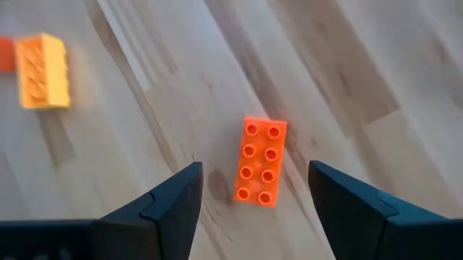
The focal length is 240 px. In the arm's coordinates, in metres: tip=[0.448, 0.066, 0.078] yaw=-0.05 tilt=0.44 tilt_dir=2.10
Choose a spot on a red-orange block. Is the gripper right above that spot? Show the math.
Red-orange block: at (260, 162)
Where the gripper would land: (272, 156)
Gap right in the picture ≈ -0.008 m
Gap up in the picture ≈ -0.004 m
Picture right, in the arm's axes = (cos(yaw), sin(yaw)) = (cos(-0.05), sin(-0.05)) = (0.999, -0.050)
Picture up, in the arm's axes = (-sin(yaw), cos(yaw)) = (0.050, 0.999)
Move = gap right * picture right + gap up * picture up = -0.008 * (0.999, -0.050) + (-0.004) * (0.050, 0.999) = (-0.008, -0.004) m
Target = tip + move = (0.448, 0.066) + (-0.008, -0.004) = (0.440, 0.062) m
Length of the move = sqrt((-0.008)^2 + (-0.004)^2) = 0.009 m
Lined up (within 0.02 m)? 0.009 < 0.02, so yes
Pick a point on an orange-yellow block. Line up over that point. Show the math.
Orange-yellow block: at (43, 71)
Where the gripper would land: (272, 156)
Gap right in the picture ≈ -0.208 m
Gap up in the picture ≈ 0.073 m
Picture right, in the arm's axes = (cos(yaw), sin(yaw)) = (cos(-0.05), sin(-0.05)) = (0.999, -0.050)
Picture up, in the arm's axes = (-sin(yaw), cos(yaw)) = (0.050, 0.999)
Move = gap right * picture right + gap up * picture up = -0.208 * (0.999, -0.050) + 0.073 * (0.050, 0.999) = (-0.204, 0.083) m
Target = tip + move = (0.448, 0.066) + (-0.204, 0.083) = (0.244, 0.149) m
Length of the move = sqrt((-0.204)^2 + 0.083^2) = 0.220 m
Already lined up (within 0.02 m)? 0.220 >= 0.02, so no
